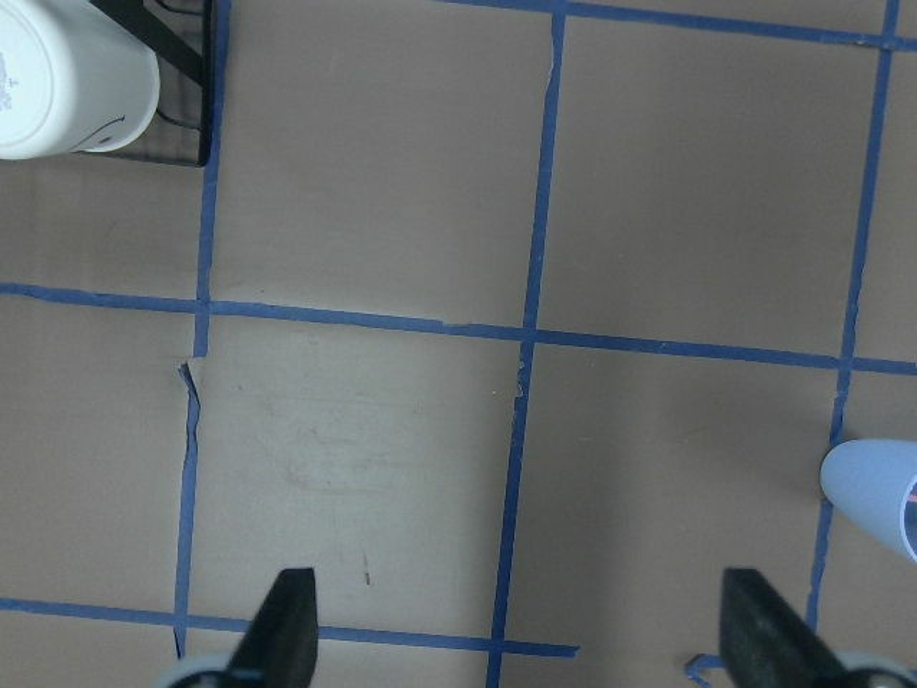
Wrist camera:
- Exercise: find the lateral displacement from the fingertips to the cup at [78, 78]. Give it in inches. Round it.
- 8 inches to the left
- What forward advance puts the fingertips level with the cup at [78, 78] (inches)? Round it.
- Roughly 7 inches
- Should the arm shift up or down, in the image from its camera, to be aimed at the cup at [78, 78]?
- Up
